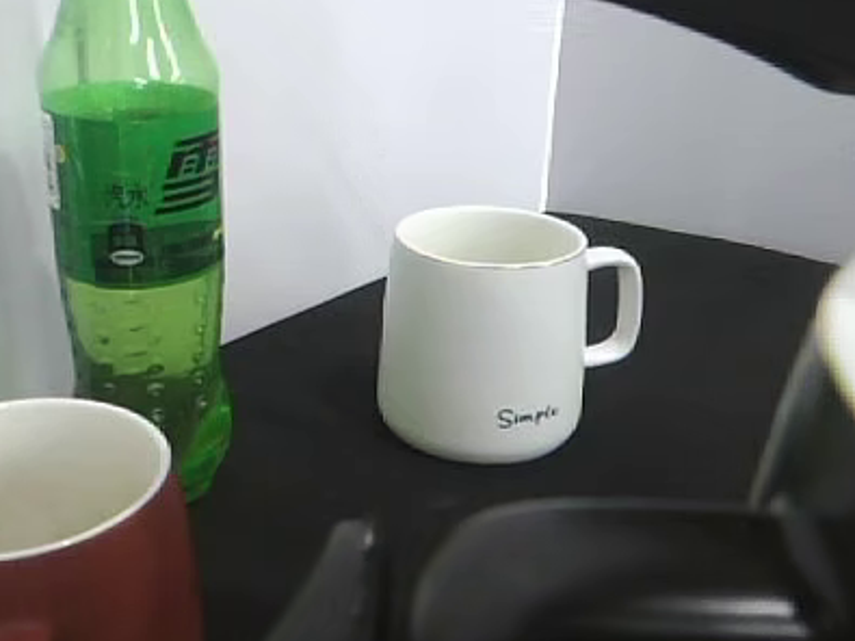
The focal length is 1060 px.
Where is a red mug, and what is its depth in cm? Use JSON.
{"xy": [22, 611], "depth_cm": 24.7}
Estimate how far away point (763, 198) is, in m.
0.794
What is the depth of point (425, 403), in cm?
46.0
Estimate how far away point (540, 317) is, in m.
0.446
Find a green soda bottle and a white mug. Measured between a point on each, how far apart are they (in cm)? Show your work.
Green soda bottle: at (137, 159), depth ≈ 35.9 cm
White mug: at (488, 330), depth ≈ 44.2 cm
Difference in the image plane ≈ 13.9 cm
Depth difference = 44.2 − 35.9 = 8.3 cm
Straight-line distance = √(difference in the image plane² + depth difference²) = √(13.9² + 8.3²) = 16.2 cm
